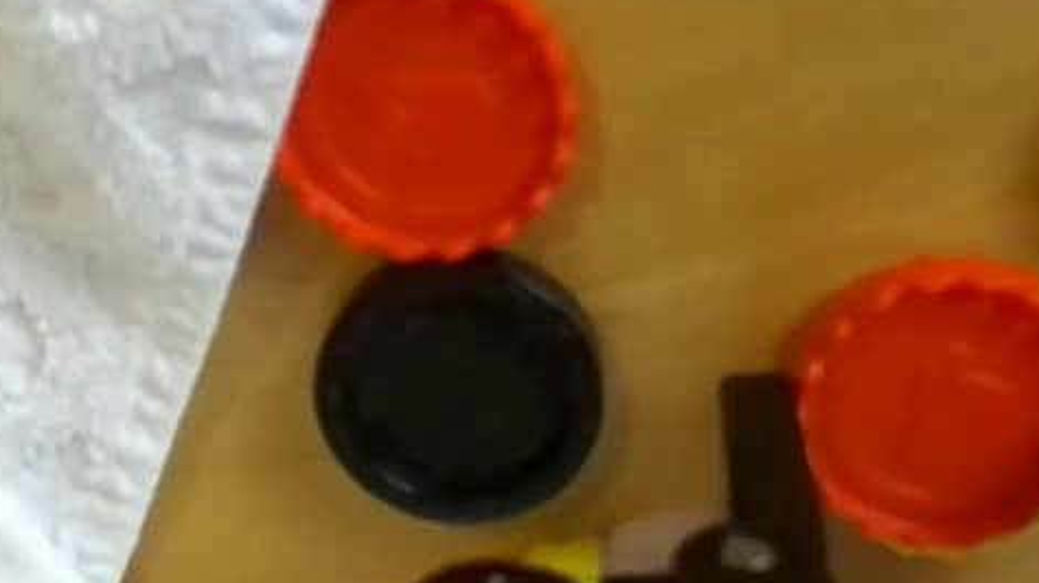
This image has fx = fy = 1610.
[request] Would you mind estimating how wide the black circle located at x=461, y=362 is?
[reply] ~1.2 in
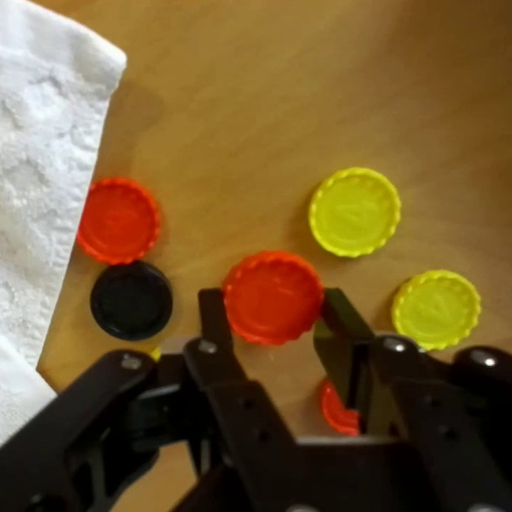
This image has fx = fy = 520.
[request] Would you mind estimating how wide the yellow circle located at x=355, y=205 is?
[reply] ~1.3 in
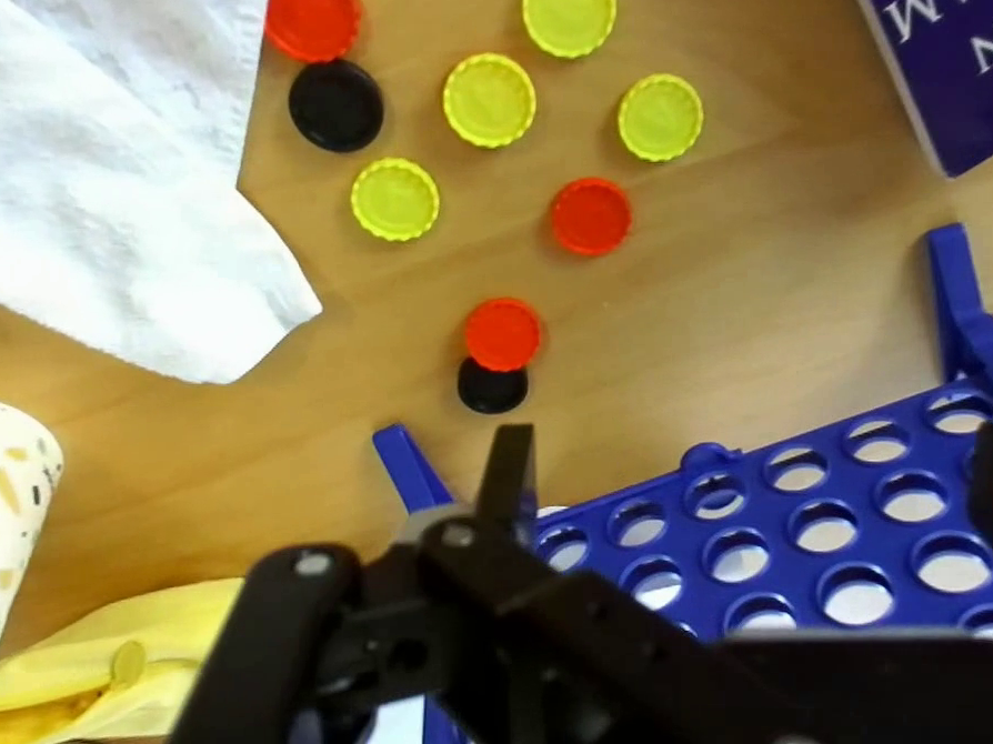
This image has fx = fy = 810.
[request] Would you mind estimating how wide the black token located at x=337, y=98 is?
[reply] ~1.3 in
